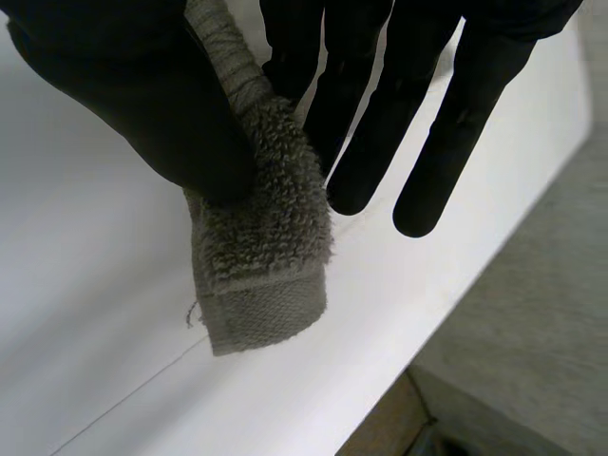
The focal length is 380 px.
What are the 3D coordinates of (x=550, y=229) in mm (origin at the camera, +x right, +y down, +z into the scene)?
(489, 9, 726)

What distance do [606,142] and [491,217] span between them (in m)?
0.39

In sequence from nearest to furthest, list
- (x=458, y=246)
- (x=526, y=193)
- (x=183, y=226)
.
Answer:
(x=183, y=226) → (x=458, y=246) → (x=526, y=193)

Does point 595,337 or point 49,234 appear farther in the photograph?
point 595,337

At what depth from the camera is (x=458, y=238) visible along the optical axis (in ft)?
1.09

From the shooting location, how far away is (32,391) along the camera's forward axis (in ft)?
0.55

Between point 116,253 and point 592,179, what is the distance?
2.449ft

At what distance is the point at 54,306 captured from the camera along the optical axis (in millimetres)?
166

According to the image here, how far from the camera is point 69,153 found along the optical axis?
0.526 feet

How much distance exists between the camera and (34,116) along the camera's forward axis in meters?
0.15

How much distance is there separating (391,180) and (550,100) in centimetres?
31.8

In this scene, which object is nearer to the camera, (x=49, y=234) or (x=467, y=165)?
(x=49, y=234)

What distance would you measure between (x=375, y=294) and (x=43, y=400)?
203 millimetres

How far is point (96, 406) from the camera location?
0.18m

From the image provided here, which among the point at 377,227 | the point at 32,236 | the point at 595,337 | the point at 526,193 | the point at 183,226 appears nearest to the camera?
the point at 32,236

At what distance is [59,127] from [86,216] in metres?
0.04

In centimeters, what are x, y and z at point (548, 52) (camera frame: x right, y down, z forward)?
(30.4, -21.1, 45.4)

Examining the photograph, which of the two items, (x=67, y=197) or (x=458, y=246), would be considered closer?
(x=67, y=197)

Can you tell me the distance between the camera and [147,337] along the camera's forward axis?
19.0cm

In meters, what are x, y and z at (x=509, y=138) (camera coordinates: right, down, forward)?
(0.219, -0.091, 0.389)

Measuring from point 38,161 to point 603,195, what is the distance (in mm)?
787

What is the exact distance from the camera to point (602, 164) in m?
0.61

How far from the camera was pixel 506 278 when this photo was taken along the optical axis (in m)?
0.86
